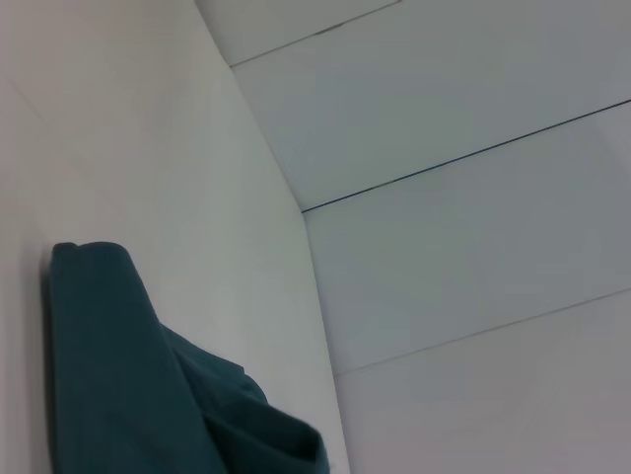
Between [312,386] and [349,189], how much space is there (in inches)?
19.81

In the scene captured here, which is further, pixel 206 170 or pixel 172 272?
pixel 206 170

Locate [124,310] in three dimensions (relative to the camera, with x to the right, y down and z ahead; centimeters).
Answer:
(-9.2, 3.5, 30.1)

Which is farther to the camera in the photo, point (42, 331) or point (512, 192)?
point (512, 192)

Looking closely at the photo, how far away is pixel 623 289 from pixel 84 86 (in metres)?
0.875

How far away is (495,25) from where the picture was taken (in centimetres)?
100.1

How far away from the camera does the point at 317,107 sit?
1070 mm

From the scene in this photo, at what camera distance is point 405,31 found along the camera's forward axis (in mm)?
983

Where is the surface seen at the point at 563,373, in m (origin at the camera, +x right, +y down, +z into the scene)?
(0.389, 0.202, 0.926)

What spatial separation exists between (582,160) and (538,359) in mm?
408

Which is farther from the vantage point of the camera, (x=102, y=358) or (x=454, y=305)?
(x=454, y=305)

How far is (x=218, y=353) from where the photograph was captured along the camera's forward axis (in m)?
0.522

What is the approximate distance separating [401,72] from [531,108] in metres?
0.280

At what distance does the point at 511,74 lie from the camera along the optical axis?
3.545ft

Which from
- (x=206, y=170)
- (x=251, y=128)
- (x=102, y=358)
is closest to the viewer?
(x=102, y=358)

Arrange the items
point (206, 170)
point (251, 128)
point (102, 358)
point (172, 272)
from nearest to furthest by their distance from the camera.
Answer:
point (102, 358), point (172, 272), point (206, 170), point (251, 128)

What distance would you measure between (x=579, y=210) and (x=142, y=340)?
3.165 feet

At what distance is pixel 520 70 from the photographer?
1078 millimetres

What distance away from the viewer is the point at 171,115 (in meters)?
0.608

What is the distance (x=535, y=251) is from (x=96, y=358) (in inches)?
36.12

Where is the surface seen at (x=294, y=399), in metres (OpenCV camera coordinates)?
(-0.018, 0.193, 0.735)

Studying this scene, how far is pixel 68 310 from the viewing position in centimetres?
29.7

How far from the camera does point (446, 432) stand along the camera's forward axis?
93.2 centimetres
